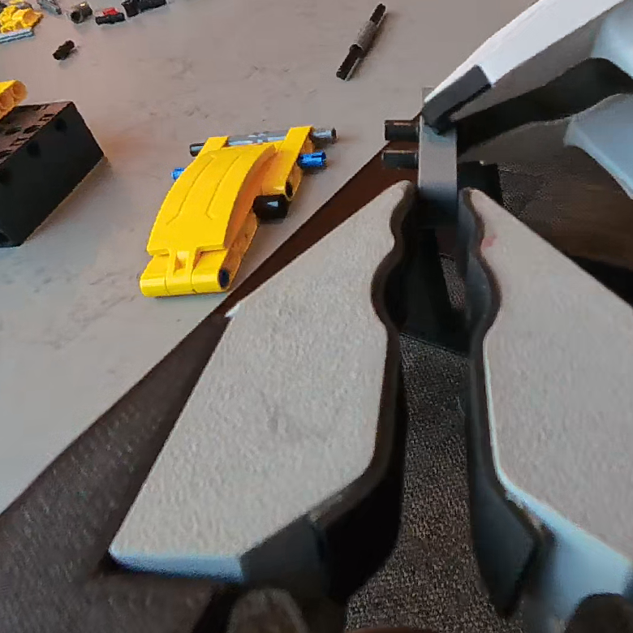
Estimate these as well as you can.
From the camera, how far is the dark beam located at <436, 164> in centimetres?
approximately 13.1 cm
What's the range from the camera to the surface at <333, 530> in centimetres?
approximately 7.1 cm
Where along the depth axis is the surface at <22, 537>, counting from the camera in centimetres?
approximately 7.5 cm
